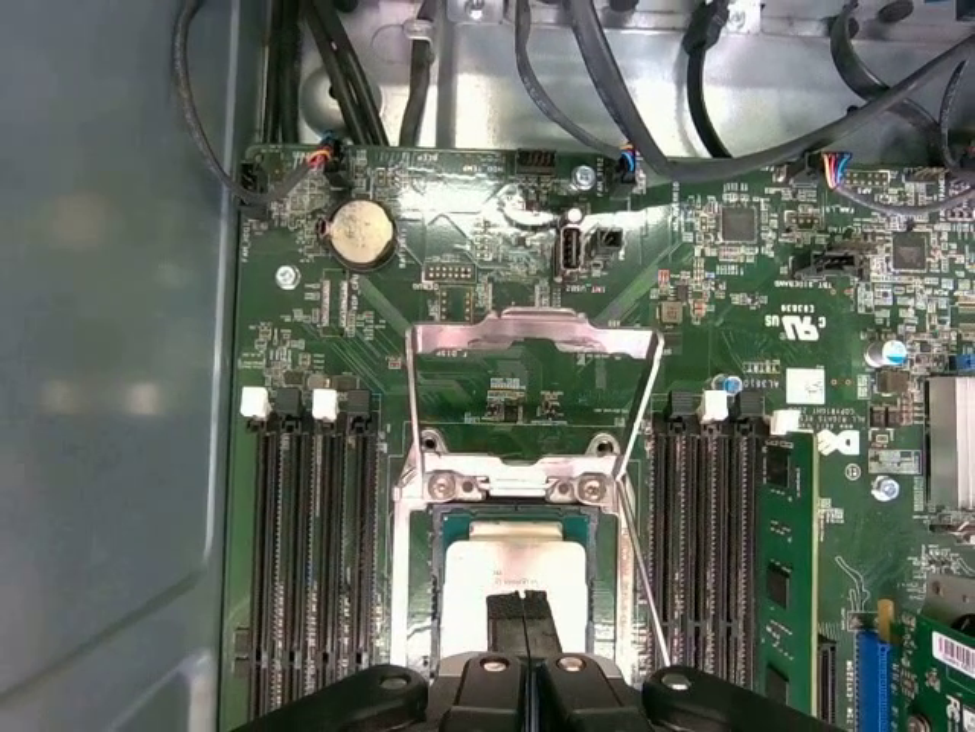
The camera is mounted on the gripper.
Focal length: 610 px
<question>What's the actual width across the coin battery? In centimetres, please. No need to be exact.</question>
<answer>2 cm</answer>
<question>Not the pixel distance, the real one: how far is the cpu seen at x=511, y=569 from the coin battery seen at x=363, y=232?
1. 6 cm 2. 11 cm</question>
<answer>2.</answer>
